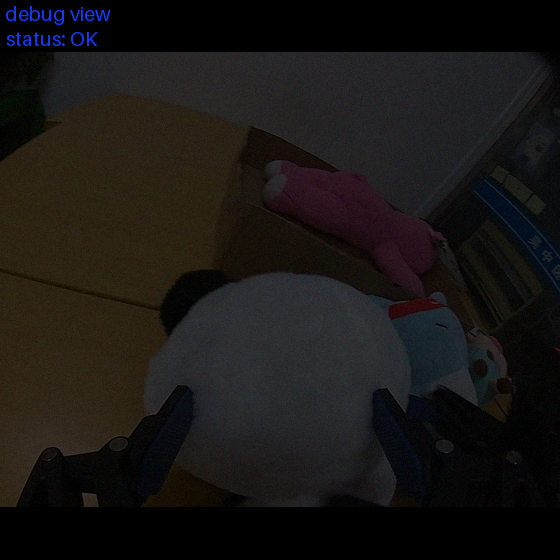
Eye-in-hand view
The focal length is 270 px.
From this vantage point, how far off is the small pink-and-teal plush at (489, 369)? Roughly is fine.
approximately 293 mm
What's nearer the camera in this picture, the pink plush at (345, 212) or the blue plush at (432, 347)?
the blue plush
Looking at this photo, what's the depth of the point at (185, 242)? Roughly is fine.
approximately 278 mm
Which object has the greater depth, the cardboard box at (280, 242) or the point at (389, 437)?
the cardboard box at (280, 242)
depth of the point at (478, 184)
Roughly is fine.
approximately 933 mm
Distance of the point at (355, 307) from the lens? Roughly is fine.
approximately 130 mm
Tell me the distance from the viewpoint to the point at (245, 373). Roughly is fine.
approximately 108 mm
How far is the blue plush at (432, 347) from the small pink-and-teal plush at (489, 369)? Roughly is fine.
approximately 204 mm
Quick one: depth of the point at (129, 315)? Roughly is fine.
approximately 192 mm
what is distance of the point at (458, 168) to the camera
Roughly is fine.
approximately 923 mm
